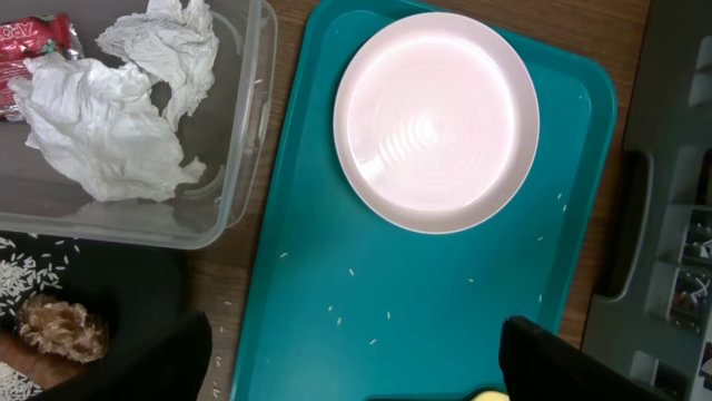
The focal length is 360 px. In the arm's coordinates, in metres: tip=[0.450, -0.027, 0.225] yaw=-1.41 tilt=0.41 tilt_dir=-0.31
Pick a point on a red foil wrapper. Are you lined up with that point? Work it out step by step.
Red foil wrapper: at (36, 37)
Spot straight below the gripper: (305, 216)
Gap right in the image ≈ -0.181 m
Gap up in the image ≈ 0.130 m
Image right, in the arm's axes = (cos(yaw), sin(yaw)) = (cos(-1.41), sin(-1.41)) = (0.160, -0.987)
Image up, in the arm's axes = (-sin(yaw), cos(yaw)) = (0.987, 0.160)
Move = gap right * image right + gap up * image up = -0.181 * (0.160, -0.987) + 0.130 * (0.987, 0.160) = (0.099, 0.199) m
Goal = tip + move = (0.450, -0.027) + (0.099, 0.199) = (0.549, 0.172) m
Length of the move = sqrt(0.099^2 + 0.199^2) = 0.222 m
Lined up (within 0.02 m)? 0.222 >= 0.02, so no
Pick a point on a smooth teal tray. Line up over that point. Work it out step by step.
Smooth teal tray: at (307, 358)
Spot straight below the gripper: (305, 216)
Gap right in the image ≈ 0.001 m
Gap up in the image ≈ -0.130 m
Image right, in the arm's axes = (cos(yaw), sin(yaw)) = (cos(-1.41), sin(-1.41)) = (0.160, -0.987)
Image up, in the arm's axes = (-sin(yaw), cos(yaw)) = (0.987, 0.160)
Move = gap right * image right + gap up * image up = 0.001 * (0.160, -0.987) + (-0.130) * (0.987, 0.160) = (-0.128, -0.022) m
Goal = tip + move = (0.450, -0.027) + (-0.128, -0.022) = (0.322, -0.049) m
Length of the move = sqrt((-0.128)^2 + (-0.022)^2) = 0.130 m
Lined up to begin with (within 0.02 m)? 0.130 >= 0.02, so no
